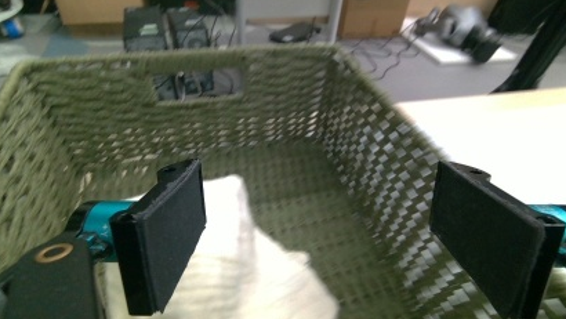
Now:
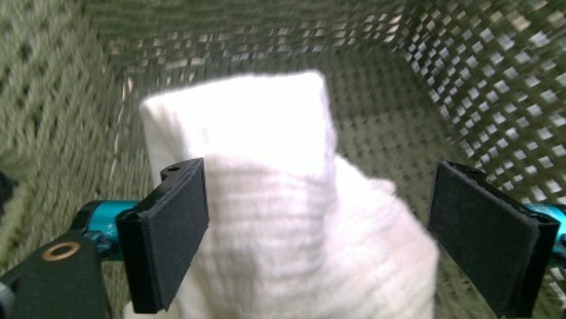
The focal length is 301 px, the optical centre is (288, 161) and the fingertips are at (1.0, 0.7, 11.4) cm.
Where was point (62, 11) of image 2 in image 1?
[30, 115]
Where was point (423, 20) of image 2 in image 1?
[335, 121]
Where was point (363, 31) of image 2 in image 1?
[288, 129]
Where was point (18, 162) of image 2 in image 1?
out of view
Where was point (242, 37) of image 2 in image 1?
[189, 138]
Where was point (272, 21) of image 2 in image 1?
[213, 125]
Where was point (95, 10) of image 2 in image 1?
[60, 116]
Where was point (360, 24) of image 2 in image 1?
[285, 124]
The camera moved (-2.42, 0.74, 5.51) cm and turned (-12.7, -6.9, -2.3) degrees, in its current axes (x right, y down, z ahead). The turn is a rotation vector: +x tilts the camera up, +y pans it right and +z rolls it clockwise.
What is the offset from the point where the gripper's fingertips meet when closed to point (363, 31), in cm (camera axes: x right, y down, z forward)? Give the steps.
In image 1: (288, 129)
Lens distortion: small
Corrected for the turn = (288, 129) rotated by (12.7, 6.9, 2.3) degrees = (328, 59)
Shift in x = 328 - 363 = -35 px
Pixels from centre = 328 - 288 = 40 px
Depth = (focal length * move right - pixels from centre * move ahead) / shift = (301 * (-2.42) - 40 * 5.51) / (-35) = (-728.42 - 220.4) / (-35) = -948.82 / (-35) = 27.1 cm
Right of the camera ~ 6.8 cm
Down from the camera ~ -11.9 cm
From the fingertips = (right, down, depth) - fingertips = (6.8, -11.9, 27.1) - (1.0, 0.7, 11.4) = (5.8, -12.6, 15.7) cm
Would closing now pinch that exact spot? no
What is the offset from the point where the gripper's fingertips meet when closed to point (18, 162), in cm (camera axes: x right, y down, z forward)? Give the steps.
In image 1: out of view, so can't triangulate
Depth by eye ~ 12.1 cm
Right of the camera ~ -11.0 cm
Down from the camera ~ 0.0 cm
From the fingertips = (right, down, depth) - fingertips = (-11.0, 0.0, 12.1) - (1.0, 0.7, 11.4) = (-12.0, -0.7, 0.7) cm
Would closing now pinch that exact spot? no
